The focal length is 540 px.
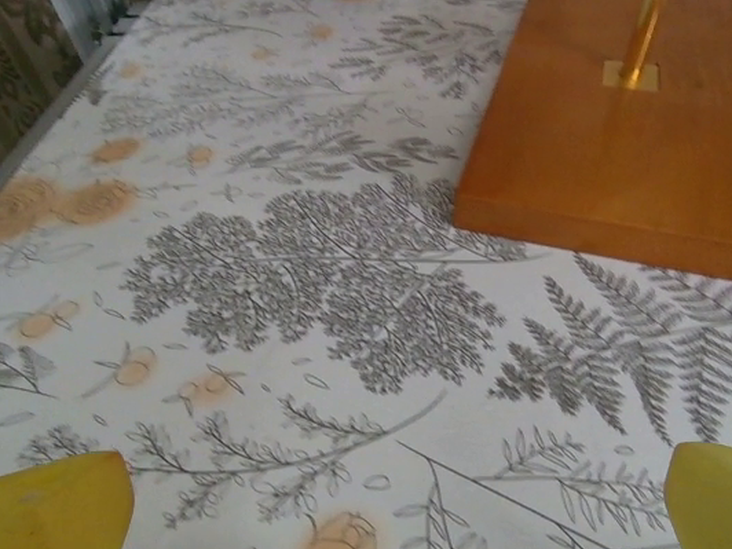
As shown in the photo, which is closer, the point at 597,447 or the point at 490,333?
the point at 597,447

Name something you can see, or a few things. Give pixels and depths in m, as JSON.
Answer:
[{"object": "orange-brown wooden board", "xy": [636, 128], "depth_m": 0.221}]

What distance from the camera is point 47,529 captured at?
7.6 centimetres

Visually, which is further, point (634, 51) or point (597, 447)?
point (634, 51)

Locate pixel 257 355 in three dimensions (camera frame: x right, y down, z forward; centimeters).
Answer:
(-3.7, 2.8, 18.5)

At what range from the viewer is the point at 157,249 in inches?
8.78

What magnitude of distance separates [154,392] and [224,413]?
0.026 metres

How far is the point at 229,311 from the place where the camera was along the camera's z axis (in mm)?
198

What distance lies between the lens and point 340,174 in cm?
24.5

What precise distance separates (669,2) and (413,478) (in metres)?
0.297

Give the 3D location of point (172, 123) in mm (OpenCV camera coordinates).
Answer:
(-101, -79, 285)

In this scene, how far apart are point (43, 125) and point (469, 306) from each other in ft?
0.831

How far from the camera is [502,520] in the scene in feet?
0.466

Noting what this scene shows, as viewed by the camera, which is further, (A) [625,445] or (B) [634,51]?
(B) [634,51]

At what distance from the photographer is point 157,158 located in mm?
265

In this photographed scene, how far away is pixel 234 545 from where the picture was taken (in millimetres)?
145

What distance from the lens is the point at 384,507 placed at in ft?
0.484

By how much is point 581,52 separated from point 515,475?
0.697 feet
